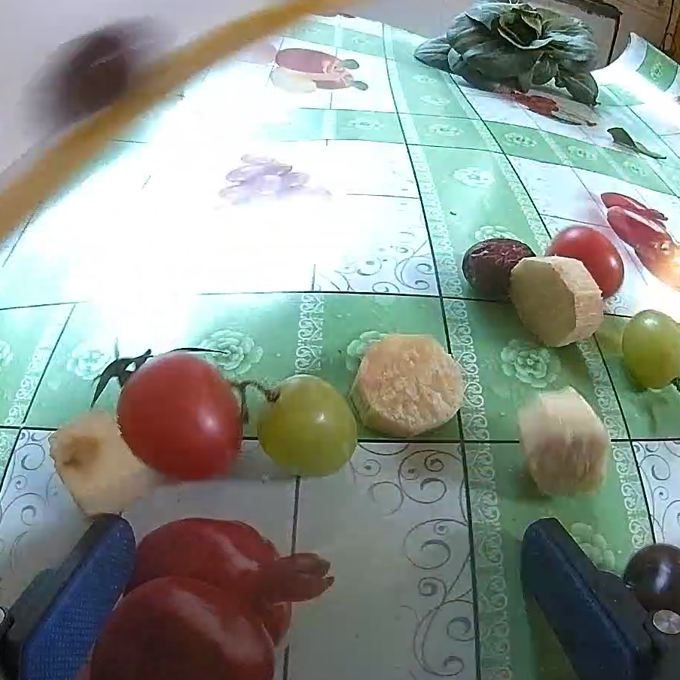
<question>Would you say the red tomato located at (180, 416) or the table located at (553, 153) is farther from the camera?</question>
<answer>The table</answer>
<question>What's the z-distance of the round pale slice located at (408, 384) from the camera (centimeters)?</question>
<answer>12.6 cm</answer>
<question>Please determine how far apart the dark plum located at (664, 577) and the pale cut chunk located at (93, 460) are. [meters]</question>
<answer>0.142 m</answer>
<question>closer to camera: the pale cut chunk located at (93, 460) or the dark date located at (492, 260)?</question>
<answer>The pale cut chunk</answer>
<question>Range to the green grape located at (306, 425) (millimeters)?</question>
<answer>112 mm</answer>
